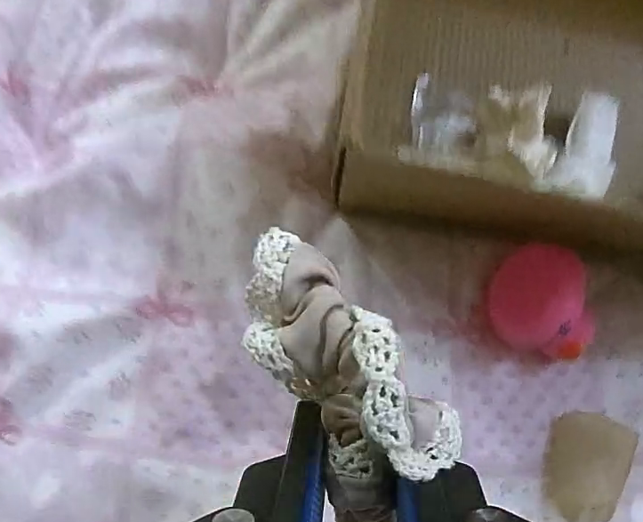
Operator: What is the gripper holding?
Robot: A beige fabric piece with cream lace trim
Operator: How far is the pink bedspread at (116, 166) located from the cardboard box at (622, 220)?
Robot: Approx. 205mm.
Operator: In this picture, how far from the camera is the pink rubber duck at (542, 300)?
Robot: Approx. 198mm.
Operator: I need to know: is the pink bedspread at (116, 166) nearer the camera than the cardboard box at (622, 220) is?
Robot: No.
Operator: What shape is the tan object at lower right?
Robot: Tapered, with rounded corners
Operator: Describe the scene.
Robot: A gripper holds a beige, lace-trimmed piece of fabric above a pale pink patterned cloth. A cardboard box with clear and whitish items inside is at the upper right. Below the box are a bright pink toy duck and a tan tapered object.
